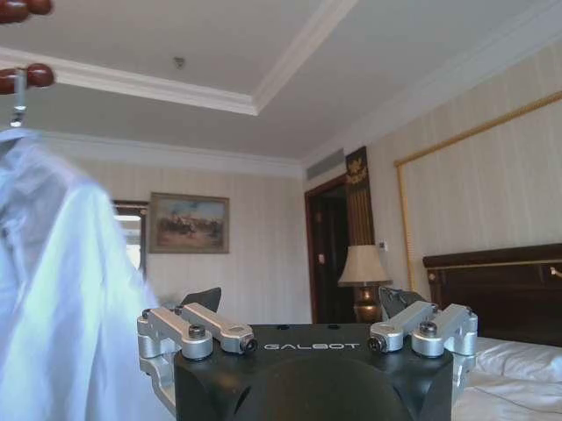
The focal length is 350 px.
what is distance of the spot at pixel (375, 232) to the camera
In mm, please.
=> 3112
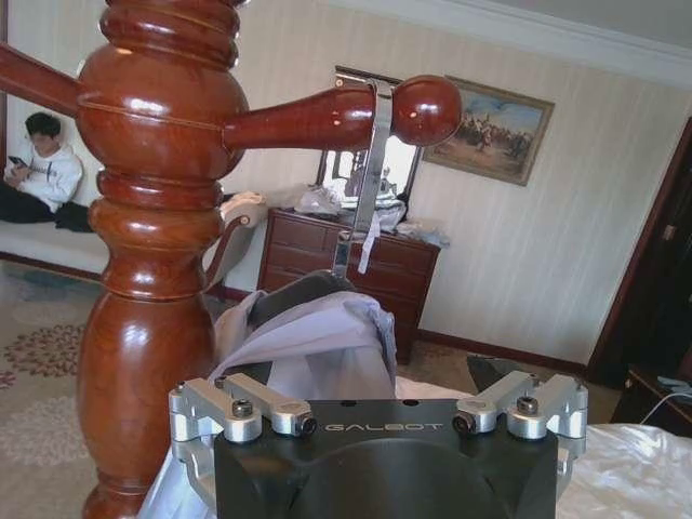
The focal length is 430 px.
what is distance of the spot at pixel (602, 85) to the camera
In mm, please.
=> 3048
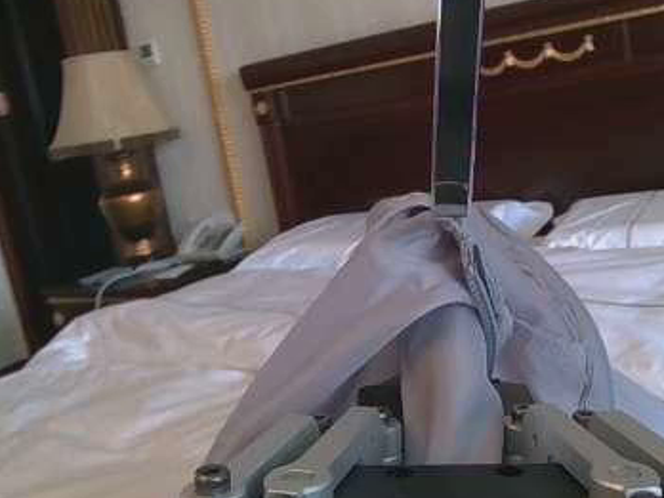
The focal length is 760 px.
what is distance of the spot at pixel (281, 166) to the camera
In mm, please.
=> 2513
